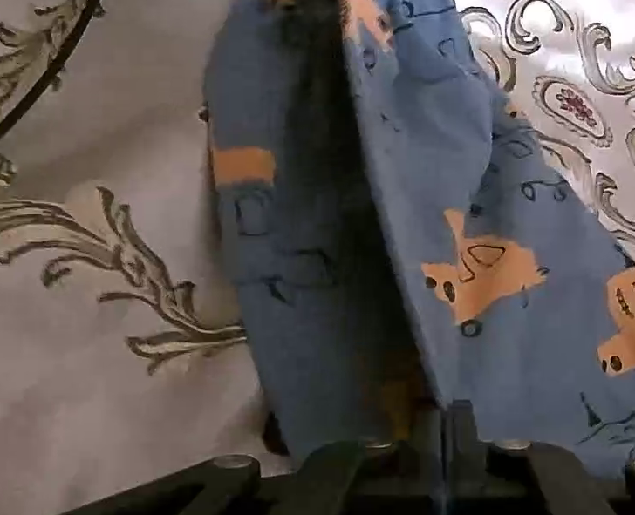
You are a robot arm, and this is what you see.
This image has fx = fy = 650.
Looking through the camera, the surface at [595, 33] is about 0.451 m away.
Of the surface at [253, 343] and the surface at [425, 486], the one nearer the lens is the surface at [425, 486].
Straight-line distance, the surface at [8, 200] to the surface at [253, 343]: 0.084 m.
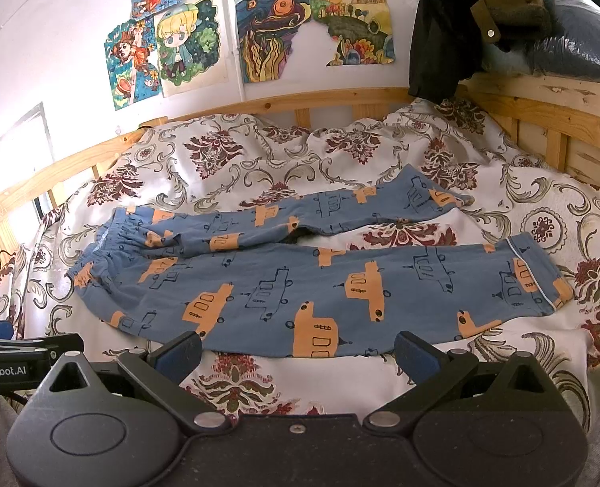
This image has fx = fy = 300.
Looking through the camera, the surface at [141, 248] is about 0.456 m away.
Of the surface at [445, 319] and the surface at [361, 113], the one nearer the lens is the surface at [445, 319].
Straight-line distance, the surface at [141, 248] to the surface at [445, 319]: 0.459 m.
